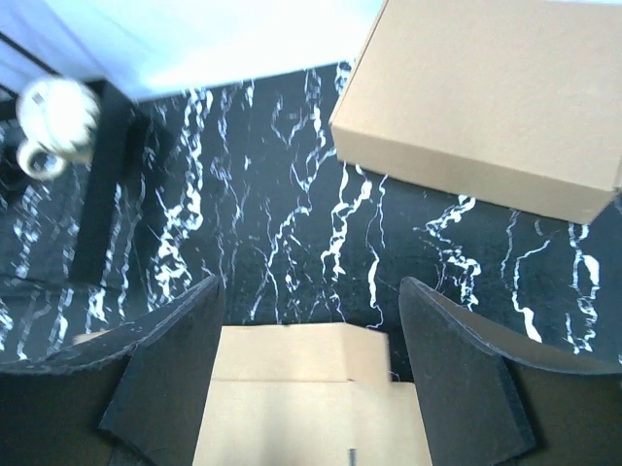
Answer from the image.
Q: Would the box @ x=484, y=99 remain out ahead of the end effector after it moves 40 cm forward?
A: no
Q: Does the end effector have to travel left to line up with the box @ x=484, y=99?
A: no
